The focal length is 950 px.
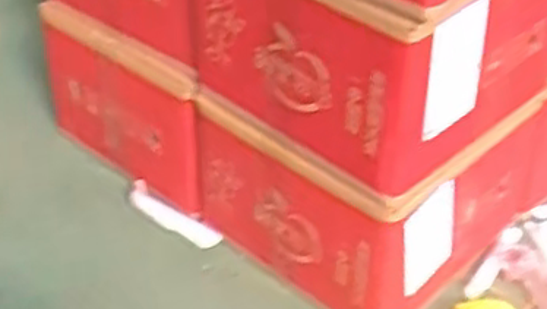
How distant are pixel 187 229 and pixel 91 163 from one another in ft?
0.70

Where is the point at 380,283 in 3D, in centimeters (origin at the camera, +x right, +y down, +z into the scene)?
(11.5, 13.7, 101.4)

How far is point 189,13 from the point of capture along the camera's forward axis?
1.05 m

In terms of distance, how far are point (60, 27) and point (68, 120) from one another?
160mm

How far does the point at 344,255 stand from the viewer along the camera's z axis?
40.31 inches

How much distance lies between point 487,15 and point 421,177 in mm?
174

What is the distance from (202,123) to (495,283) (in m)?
0.39

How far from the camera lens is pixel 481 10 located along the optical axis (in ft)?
2.86

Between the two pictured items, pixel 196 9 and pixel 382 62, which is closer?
pixel 382 62

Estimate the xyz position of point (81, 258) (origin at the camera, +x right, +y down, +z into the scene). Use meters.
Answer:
(-0.260, 0.140, 1.288)

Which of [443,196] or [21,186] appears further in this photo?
[21,186]

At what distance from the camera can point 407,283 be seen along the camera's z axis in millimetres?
1041

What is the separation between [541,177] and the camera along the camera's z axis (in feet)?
3.92

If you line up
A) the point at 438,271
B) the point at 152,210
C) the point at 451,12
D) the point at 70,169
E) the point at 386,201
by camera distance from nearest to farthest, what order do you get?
1. the point at 451,12
2. the point at 386,201
3. the point at 438,271
4. the point at 152,210
5. the point at 70,169

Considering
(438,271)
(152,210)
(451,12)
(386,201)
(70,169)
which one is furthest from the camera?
(70,169)

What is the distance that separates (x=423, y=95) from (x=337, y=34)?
0.319 ft

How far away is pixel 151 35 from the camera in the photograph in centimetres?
115.2

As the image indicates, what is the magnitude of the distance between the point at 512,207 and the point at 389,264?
10.17 inches

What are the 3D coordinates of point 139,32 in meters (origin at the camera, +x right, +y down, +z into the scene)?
(-0.165, -0.150, 1.165)

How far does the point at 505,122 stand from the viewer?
40.80 inches

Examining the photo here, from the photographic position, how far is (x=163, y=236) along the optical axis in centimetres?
123.2

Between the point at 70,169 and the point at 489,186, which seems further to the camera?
the point at 70,169

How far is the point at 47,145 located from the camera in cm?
142.9
